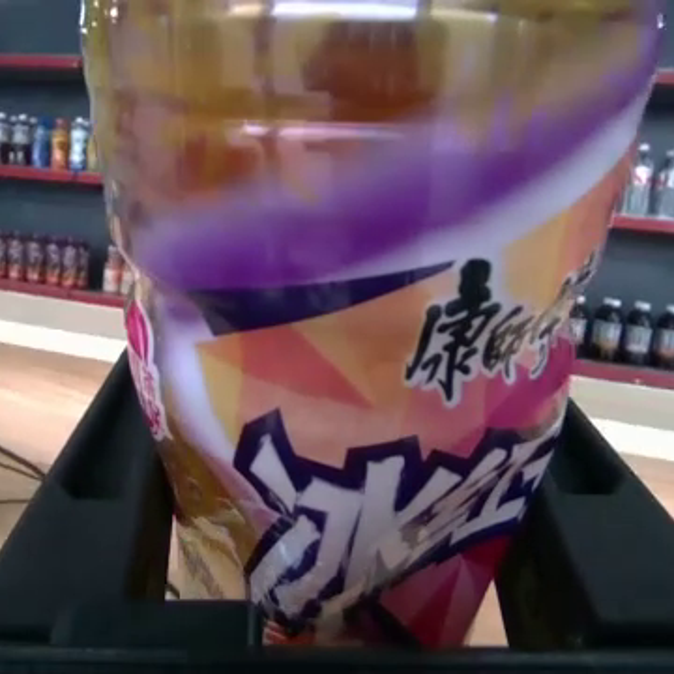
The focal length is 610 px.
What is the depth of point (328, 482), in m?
0.071
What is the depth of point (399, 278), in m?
0.059
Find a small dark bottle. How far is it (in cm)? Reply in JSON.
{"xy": [637, 337], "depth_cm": 162.8}
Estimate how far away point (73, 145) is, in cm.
203.0
